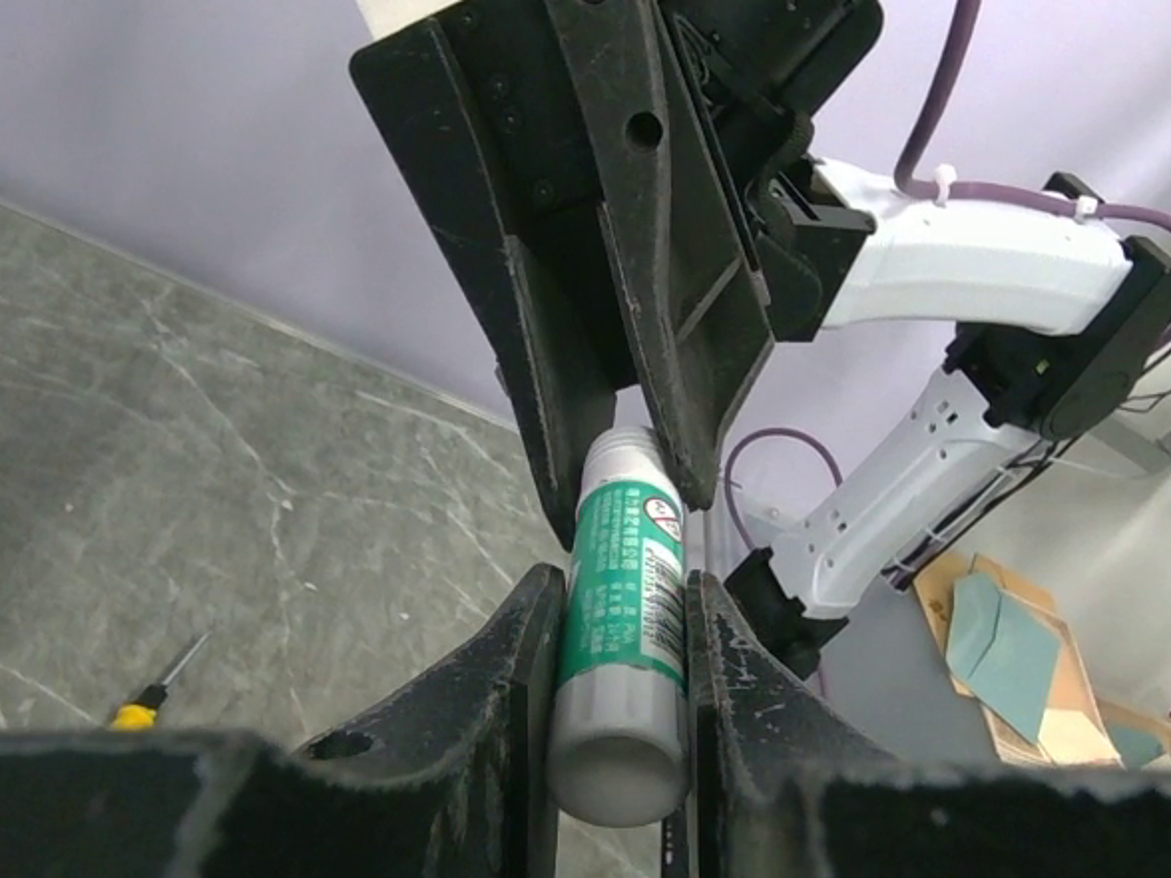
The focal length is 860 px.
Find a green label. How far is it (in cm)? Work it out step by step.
Location: (626, 556)
Edge pixels: (573, 581), (681, 585)
Span in pixels = √((681 − 573)² + (585 − 581)²) = 108 px
Real span ≈ 1.7 cm
Depth = focal length × real span ÷ span in pixels = 860 × 1.7 ÷ 108 = 13.5 cm
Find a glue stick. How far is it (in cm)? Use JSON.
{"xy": [620, 697], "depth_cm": 8.9}
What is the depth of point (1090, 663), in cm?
149.3
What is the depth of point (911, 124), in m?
0.724
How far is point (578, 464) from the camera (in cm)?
18.2
